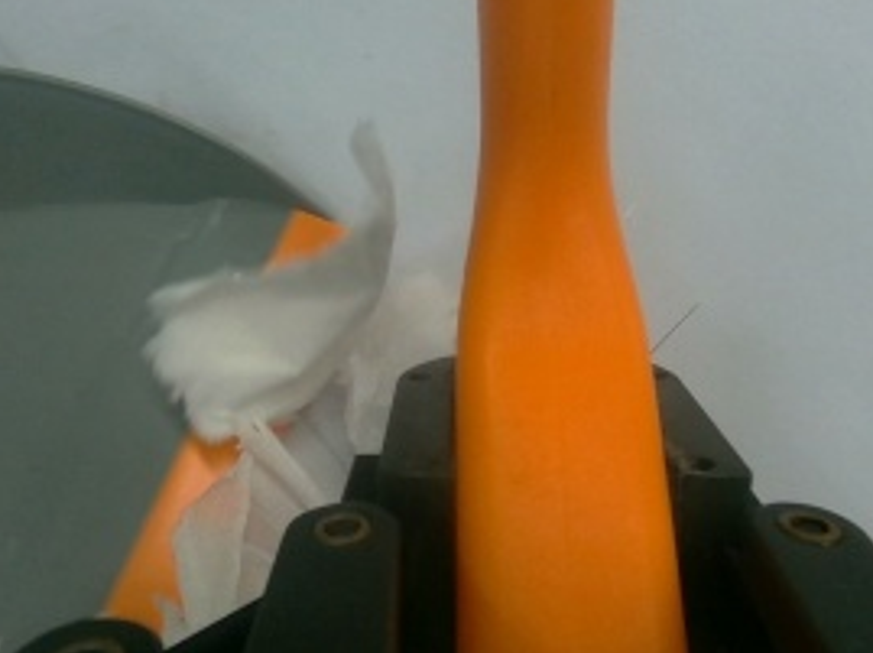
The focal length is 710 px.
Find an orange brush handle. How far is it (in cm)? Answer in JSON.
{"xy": [569, 589], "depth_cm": 7.0}
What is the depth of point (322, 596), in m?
0.063
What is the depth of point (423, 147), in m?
0.184
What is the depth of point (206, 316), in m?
0.163
